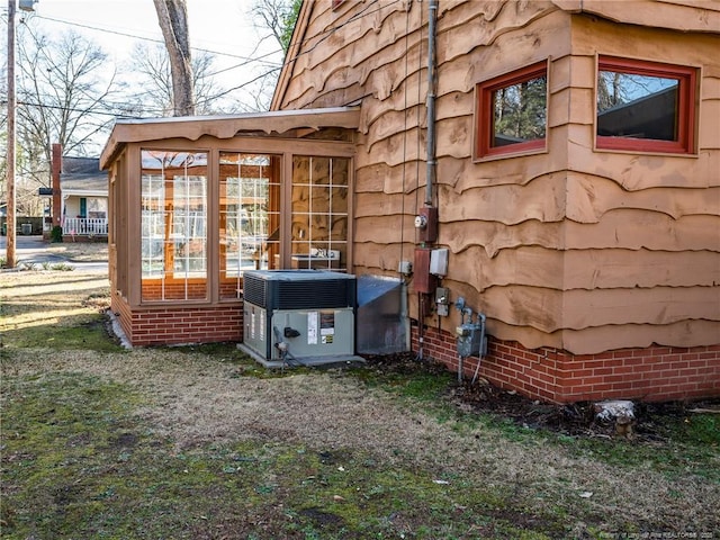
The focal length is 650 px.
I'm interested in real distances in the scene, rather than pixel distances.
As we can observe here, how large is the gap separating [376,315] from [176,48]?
8.68 m

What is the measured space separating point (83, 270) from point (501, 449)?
16769 mm

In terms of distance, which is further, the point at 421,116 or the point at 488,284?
the point at 421,116

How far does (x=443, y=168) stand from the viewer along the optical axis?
6047 mm

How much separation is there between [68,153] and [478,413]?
37.9 meters

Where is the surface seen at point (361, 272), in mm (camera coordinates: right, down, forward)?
(20, 33, 7734)

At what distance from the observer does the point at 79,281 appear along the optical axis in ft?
49.5

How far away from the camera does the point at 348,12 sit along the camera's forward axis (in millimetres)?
8469

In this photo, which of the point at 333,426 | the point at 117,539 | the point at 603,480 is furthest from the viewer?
the point at 333,426

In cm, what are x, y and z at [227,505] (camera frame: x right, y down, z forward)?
(-64, 114, 318)

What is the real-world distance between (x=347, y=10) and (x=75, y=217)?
27561mm

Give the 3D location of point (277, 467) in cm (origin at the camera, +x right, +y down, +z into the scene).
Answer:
(-47, 112, 371)

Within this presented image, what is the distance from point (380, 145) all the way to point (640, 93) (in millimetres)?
3055

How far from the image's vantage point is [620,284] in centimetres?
473

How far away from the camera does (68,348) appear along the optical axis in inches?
283

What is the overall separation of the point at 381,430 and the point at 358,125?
4392 mm

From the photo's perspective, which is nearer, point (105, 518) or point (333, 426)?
point (105, 518)

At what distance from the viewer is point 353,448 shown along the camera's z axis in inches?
160

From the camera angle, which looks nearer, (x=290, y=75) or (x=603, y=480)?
(x=603, y=480)

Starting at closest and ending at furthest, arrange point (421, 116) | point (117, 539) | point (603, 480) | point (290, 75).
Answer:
point (117, 539) → point (603, 480) → point (421, 116) → point (290, 75)

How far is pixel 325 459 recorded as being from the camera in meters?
3.87

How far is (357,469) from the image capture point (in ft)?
12.2

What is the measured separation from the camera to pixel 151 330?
725 centimetres
